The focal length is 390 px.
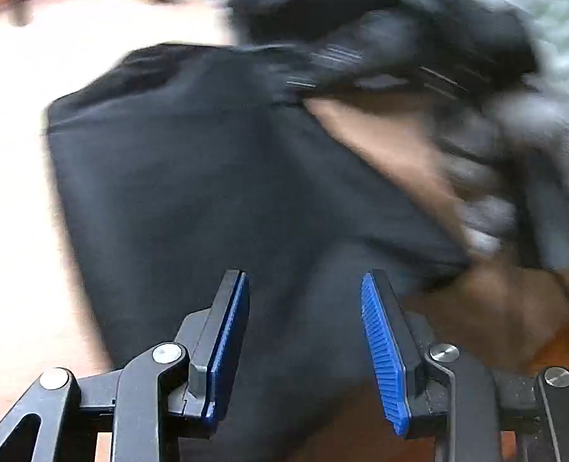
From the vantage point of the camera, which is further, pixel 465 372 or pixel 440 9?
pixel 440 9

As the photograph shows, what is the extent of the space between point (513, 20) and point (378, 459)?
0.670 feet

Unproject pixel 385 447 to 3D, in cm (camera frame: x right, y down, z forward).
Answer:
(4.6, 10.6, 16.1)

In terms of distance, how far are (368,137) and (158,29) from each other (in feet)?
0.777

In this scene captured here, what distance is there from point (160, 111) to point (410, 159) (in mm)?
204

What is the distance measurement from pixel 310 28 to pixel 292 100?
8.3 centimetres

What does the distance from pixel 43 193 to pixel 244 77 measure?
6.52 inches

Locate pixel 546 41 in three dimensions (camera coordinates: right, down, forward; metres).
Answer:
(0.438, -0.301, 0.475)

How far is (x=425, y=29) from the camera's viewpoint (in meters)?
0.133

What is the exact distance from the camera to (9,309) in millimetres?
165

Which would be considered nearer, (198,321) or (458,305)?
(198,321)

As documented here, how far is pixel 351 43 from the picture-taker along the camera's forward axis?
157 mm

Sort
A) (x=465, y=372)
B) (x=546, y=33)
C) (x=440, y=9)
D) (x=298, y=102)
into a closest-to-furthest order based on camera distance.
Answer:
(x=465, y=372), (x=440, y=9), (x=298, y=102), (x=546, y=33)

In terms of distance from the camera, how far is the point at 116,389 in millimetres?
72

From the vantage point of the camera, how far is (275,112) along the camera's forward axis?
0.839 feet

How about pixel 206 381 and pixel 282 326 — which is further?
pixel 282 326

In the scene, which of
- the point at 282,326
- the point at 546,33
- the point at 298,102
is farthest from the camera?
the point at 546,33

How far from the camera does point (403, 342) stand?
0.257 ft

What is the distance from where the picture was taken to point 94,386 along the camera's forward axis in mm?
74

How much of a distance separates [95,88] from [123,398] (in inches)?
9.10

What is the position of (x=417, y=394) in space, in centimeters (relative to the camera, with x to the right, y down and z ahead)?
(2.4, 3.2, 6.5)

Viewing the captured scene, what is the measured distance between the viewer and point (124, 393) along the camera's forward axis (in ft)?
0.226

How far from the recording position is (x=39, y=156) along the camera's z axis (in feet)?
0.730
